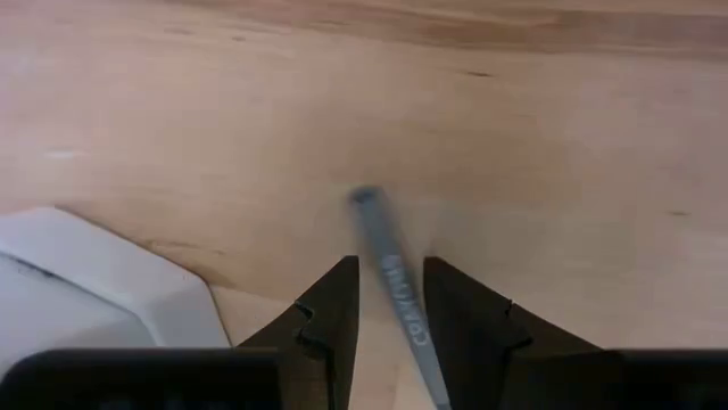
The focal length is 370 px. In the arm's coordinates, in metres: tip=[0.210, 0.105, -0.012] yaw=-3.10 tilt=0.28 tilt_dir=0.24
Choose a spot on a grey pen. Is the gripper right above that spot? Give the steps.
Grey pen: pixel (393, 289)
Where the gripper would land: (396, 269)
Offset right in the image: about 0.000 m
Offset up in the image: about -0.005 m
Image right, in the arm's axes = (cos(yaw), sin(yaw)) = (cos(-3.10), sin(-3.10)) = (-0.999, -0.042)
Image up, in the arm's axes = (-sin(yaw), cos(yaw)) = (0.042, -0.999)
Move = offset right * image right + offset up * image up = 0.000 * (-0.999, -0.042) + (-0.005) * (0.042, -0.999) = (0.000, 0.005) m
Goal = tip + move = (0.210, 0.105) + (0.000, 0.005) = (0.210, 0.110) m
Length of the move = sqrt(0.000^2 + 0.005^2) = 0.005 m
Lined up (within 0.02 m)? 0.005 < 0.02, so yes
